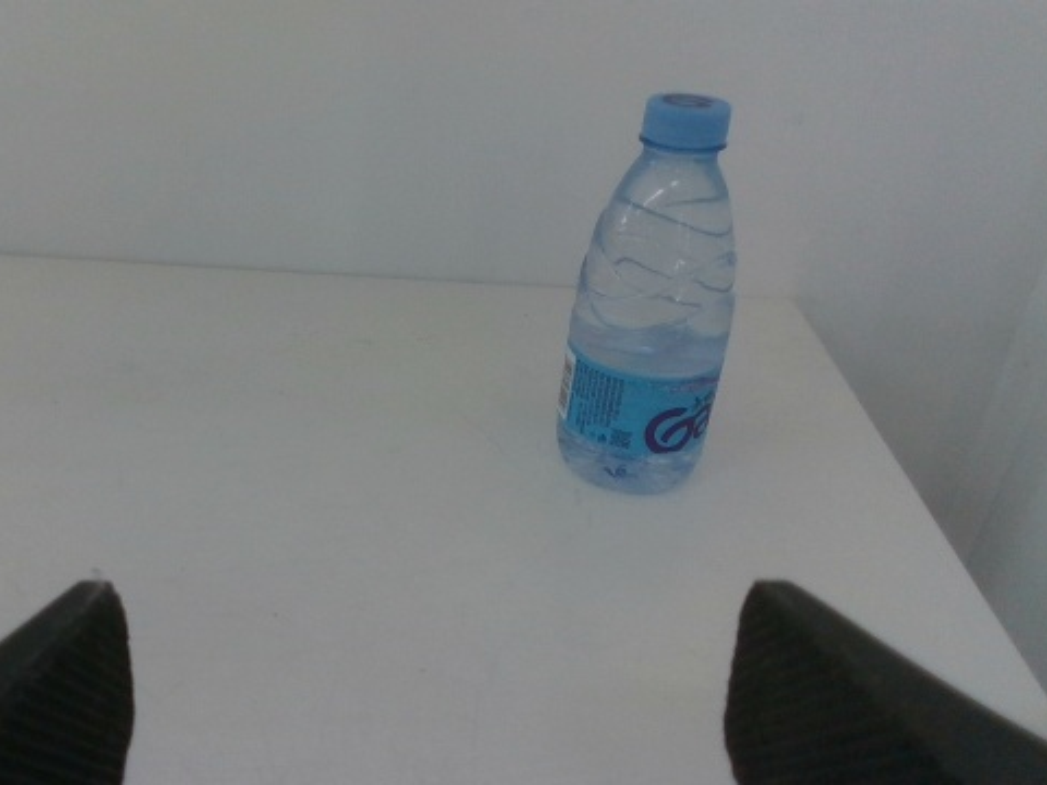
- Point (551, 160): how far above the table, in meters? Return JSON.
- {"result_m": 0.081}
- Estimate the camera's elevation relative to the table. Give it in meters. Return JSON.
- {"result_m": 0.253}
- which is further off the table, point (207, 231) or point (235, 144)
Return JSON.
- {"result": "point (235, 144)"}
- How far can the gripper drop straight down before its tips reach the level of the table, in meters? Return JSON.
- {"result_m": 0.167}
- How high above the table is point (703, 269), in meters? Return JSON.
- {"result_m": 0.109}
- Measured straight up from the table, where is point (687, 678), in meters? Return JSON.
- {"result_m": 0.000}
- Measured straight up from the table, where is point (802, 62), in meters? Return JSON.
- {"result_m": 0.147}
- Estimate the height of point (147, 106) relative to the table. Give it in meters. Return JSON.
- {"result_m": 0.099}
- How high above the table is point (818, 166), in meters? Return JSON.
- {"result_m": 0.088}
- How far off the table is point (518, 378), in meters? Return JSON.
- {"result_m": 0.000}
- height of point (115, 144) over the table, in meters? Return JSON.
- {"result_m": 0.074}
